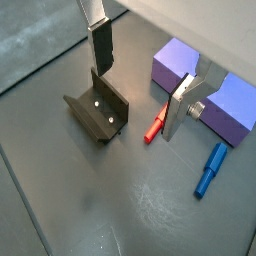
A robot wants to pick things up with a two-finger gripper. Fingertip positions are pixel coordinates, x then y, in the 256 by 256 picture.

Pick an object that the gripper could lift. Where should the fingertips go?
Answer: [[199, 161], [220, 181]]

